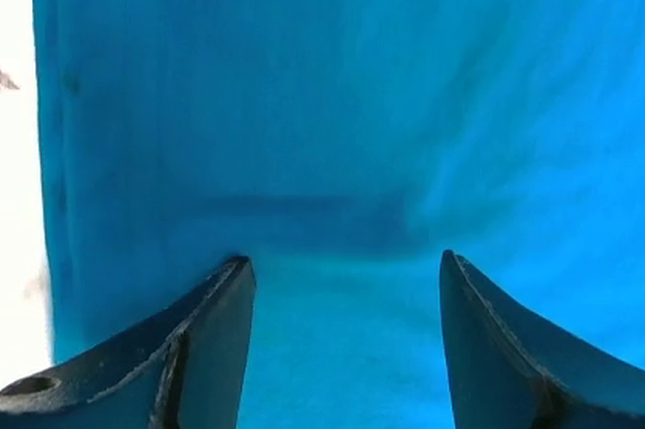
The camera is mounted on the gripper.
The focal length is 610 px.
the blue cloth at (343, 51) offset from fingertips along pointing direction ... 31mm
